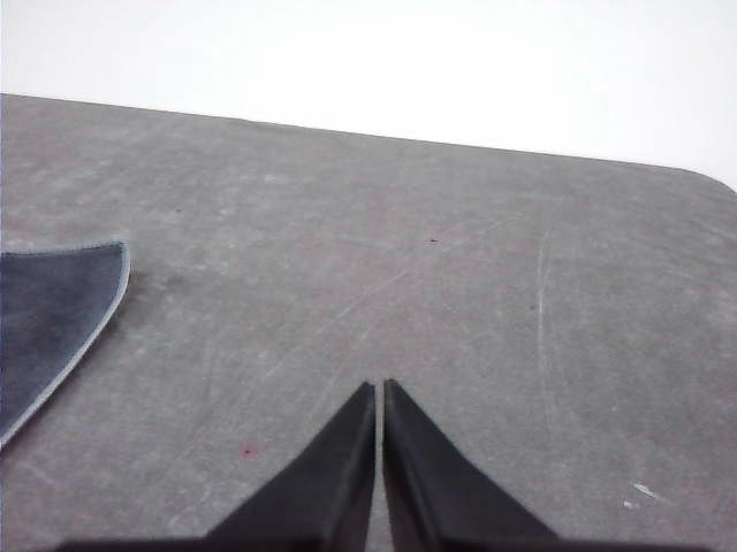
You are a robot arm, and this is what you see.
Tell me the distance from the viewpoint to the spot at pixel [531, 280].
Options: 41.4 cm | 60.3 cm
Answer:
41.4 cm
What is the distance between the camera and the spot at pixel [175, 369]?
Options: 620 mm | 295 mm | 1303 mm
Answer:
295 mm
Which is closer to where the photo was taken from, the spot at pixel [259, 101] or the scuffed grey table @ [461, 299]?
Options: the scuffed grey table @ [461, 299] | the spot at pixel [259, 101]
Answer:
the scuffed grey table @ [461, 299]
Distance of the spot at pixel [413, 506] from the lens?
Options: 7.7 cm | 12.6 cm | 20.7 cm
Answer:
7.7 cm
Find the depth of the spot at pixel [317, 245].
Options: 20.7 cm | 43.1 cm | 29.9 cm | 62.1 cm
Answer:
43.1 cm
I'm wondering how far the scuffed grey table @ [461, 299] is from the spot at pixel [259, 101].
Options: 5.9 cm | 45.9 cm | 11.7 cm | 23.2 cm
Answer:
45.9 cm
